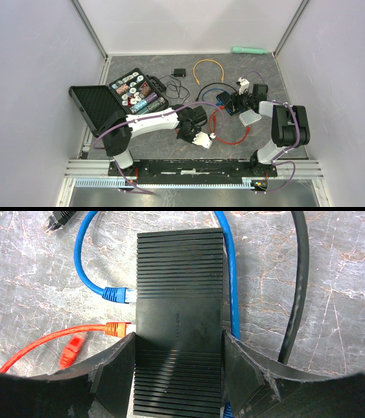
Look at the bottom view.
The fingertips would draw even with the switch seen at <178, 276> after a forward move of 3 centimetres.
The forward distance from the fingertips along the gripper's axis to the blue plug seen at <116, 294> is 3 centimetres.
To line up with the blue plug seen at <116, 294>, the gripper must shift left.
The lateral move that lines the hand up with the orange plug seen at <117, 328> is 5 centimetres left.
